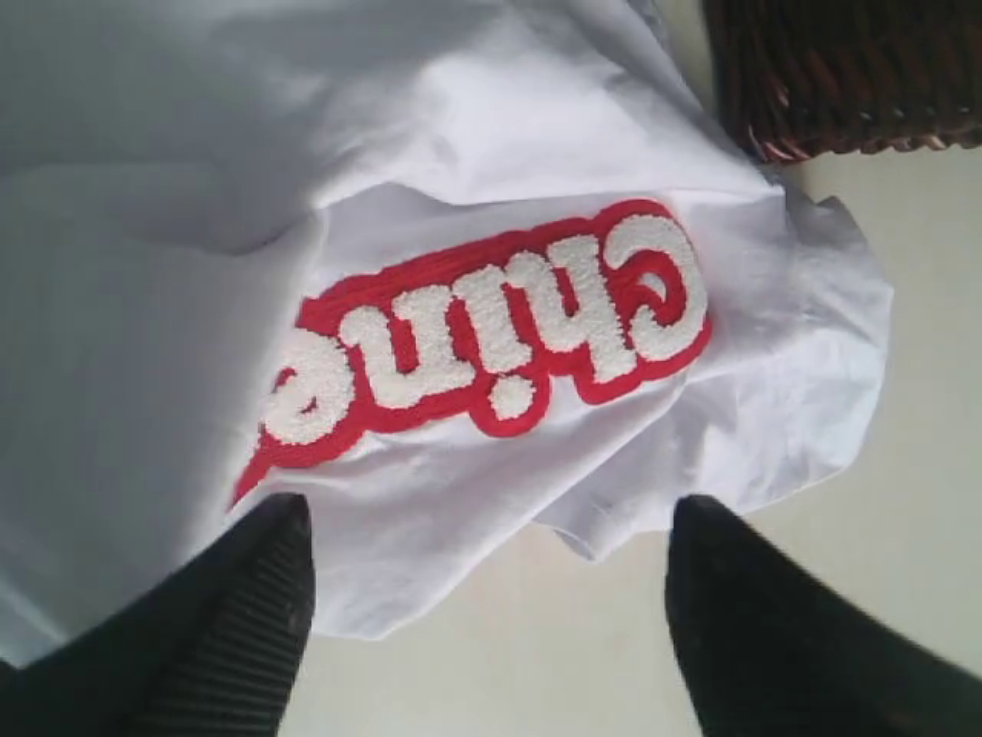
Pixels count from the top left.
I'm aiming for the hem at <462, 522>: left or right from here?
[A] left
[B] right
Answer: A
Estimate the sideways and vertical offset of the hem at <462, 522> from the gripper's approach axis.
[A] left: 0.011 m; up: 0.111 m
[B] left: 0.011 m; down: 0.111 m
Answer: B
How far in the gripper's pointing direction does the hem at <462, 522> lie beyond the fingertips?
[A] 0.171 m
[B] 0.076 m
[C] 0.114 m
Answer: A
